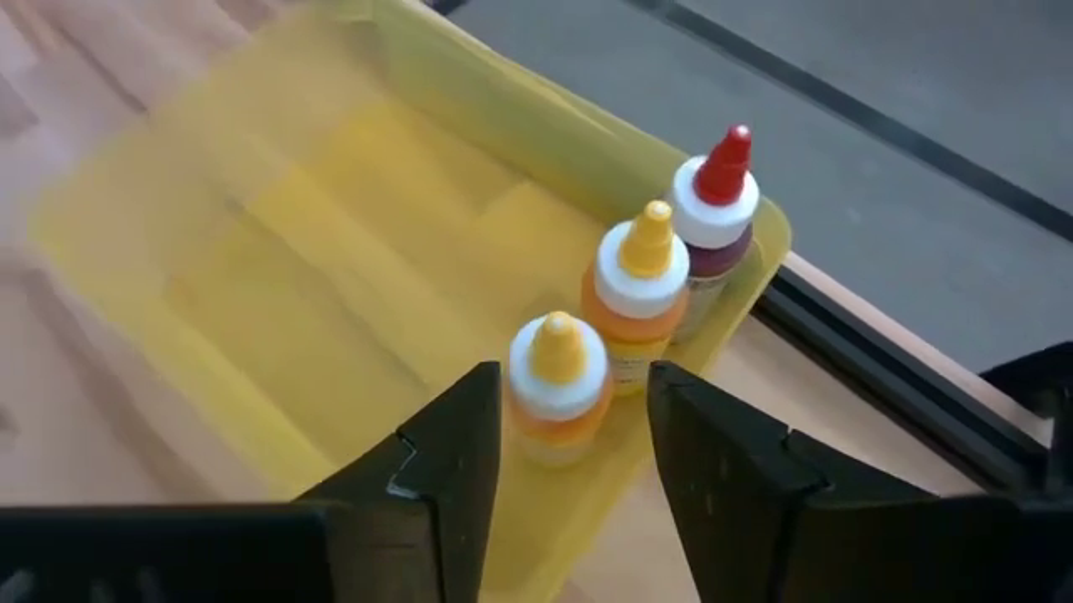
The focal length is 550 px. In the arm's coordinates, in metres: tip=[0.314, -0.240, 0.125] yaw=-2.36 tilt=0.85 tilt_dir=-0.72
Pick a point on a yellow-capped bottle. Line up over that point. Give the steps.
Yellow-capped bottle: at (559, 384)
Where the gripper would land: (585, 492)
Error right in the picture: about -0.006 m
Error up in the picture: about 0.012 m
Picture right, in the arm's axes = (cos(yaw), sin(yaw)) = (cos(-2.36), sin(-2.36)) = (-0.710, -0.704)
Picture up, in the arm's axes = (-sin(yaw), cos(yaw)) = (0.704, -0.710)
Move = error right * picture right + error up * picture up = -0.006 * (-0.710, -0.704) + 0.012 * (0.704, -0.710) = (0.013, -0.004) m
Goal = tip + move = (0.314, -0.240) + (0.013, -0.004) = (0.327, -0.244) m
Distance to move = sqrt(0.013^2 + (-0.004)^2) = 0.014 m
Lined up already (within 0.02 m)? 0.014 < 0.02, so yes
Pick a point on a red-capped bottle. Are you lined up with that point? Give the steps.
Red-capped bottle: at (721, 210)
Where the gripper would land: (585, 492)
Error right in the picture: about 0.045 m
Error up in the picture: about 0.068 m
Picture right, in the arm's axes = (cos(yaw), sin(yaw)) = (cos(-2.36), sin(-2.36)) = (-0.710, -0.704)
Picture up, in the arm's axes = (-sin(yaw), cos(yaw)) = (0.704, -0.710)
Move = error right * picture right + error up * picture up = 0.045 * (-0.710, -0.704) + 0.068 * (0.704, -0.710) = (0.016, -0.080) m
Goal = tip + move = (0.314, -0.240) + (0.016, -0.080) = (0.330, -0.320) m
Distance to move = sqrt(0.016^2 + (-0.080)^2) = 0.082 m
Lined up (within 0.02 m)? 0.082 >= 0.02, so no
